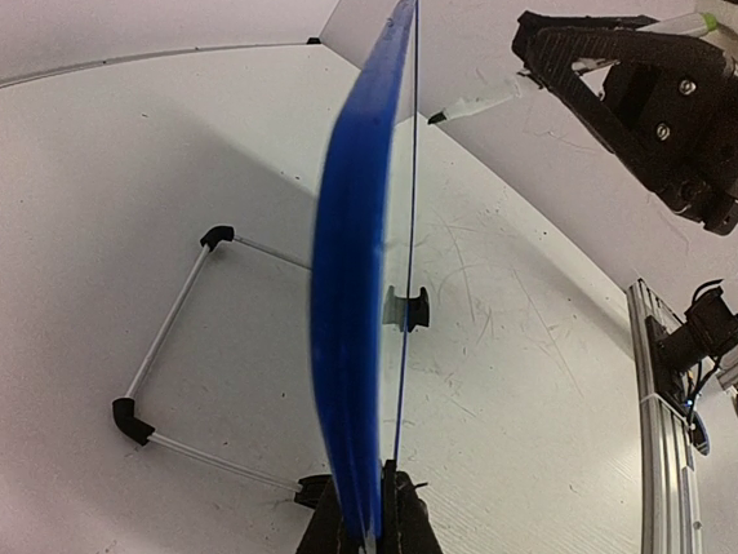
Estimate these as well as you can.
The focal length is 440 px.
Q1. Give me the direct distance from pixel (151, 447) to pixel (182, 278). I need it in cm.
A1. 11.5

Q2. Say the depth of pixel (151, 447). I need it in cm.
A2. 19.0

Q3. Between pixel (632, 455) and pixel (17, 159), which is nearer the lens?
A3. pixel (17, 159)

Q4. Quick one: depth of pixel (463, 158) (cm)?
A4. 67.8

